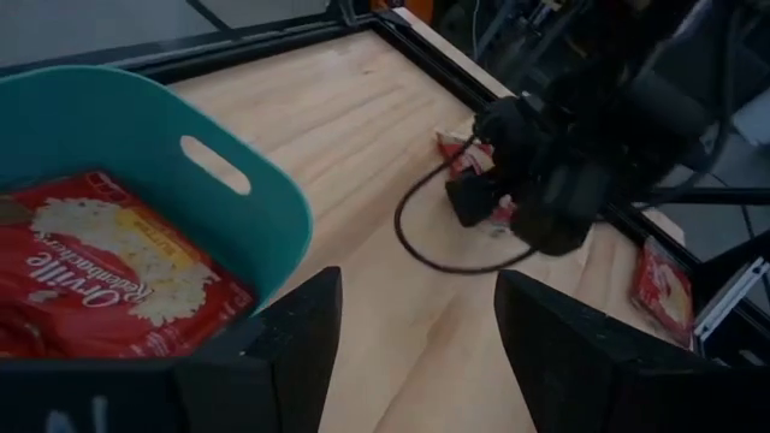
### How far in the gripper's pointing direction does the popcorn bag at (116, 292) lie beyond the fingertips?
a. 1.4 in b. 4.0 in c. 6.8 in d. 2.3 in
b. 4.0 in

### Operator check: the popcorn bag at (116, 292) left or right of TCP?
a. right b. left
b. left

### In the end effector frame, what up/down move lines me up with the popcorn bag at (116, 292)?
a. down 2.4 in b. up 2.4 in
a. down 2.4 in

